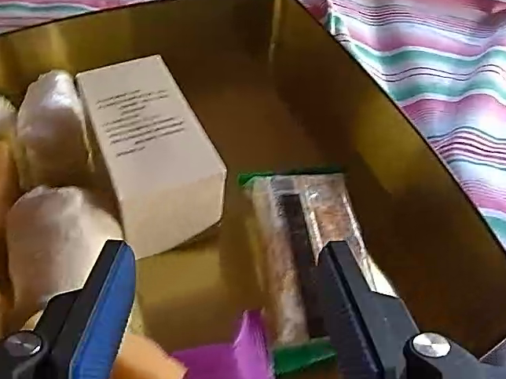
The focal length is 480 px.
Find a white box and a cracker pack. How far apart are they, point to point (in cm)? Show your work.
White box: at (158, 157), depth: about 21.8 cm
Cracker pack: at (303, 243), depth: about 21.9 cm
Gap in the image plane: about 7.8 cm
Depth gap = 21.9 - 21.8 = 0.1 cm
Straight-line distance = sqrt(gap in the image plane^2 + depth gap^2) = sqrt(7.8^2 + 0.1^2) = 7.8 cm
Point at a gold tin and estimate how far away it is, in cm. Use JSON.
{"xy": [441, 173], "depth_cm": 22.5}
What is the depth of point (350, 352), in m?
0.085
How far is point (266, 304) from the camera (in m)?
0.209
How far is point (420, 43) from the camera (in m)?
0.393
